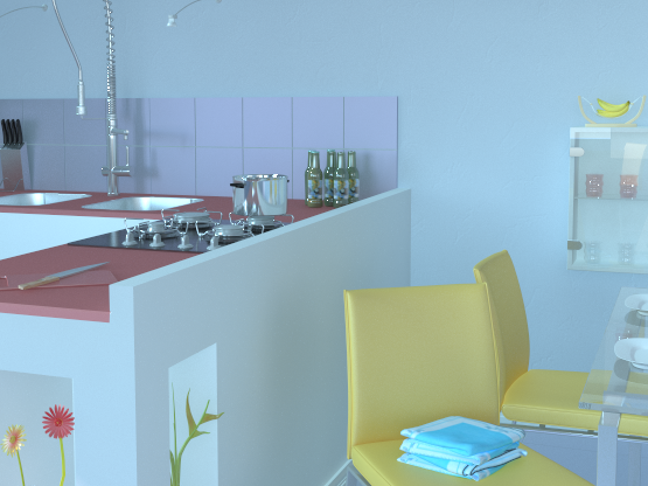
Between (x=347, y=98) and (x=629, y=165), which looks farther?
(x=347, y=98)

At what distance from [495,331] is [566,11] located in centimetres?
131

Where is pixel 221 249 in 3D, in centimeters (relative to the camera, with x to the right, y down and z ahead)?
(-22, 1, 225)

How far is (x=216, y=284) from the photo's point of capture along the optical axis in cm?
215

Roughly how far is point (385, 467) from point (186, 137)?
6.75 feet

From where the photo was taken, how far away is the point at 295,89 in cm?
374

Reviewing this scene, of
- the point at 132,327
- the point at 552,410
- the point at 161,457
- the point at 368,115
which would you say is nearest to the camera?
the point at 132,327

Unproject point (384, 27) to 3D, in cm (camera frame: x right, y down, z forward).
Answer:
(21, -75, 361)

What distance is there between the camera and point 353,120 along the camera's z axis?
367cm

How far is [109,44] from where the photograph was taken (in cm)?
382

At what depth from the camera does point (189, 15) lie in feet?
12.6

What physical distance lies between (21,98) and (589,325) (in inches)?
92.7

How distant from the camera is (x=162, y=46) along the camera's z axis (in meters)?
3.89

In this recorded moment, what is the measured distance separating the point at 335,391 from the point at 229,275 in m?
0.85

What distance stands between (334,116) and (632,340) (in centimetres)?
169

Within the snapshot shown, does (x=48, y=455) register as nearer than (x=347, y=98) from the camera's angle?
Yes

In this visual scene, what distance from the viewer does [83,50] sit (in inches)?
158

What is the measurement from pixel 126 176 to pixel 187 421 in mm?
1969

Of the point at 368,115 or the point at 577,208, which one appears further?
the point at 368,115

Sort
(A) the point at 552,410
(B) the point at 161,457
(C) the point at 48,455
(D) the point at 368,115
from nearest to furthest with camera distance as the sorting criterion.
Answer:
(B) the point at 161,457
(C) the point at 48,455
(A) the point at 552,410
(D) the point at 368,115

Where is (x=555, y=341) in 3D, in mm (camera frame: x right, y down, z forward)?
(772, 329, 3569)

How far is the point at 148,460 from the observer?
190cm

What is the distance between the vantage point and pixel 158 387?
192 cm
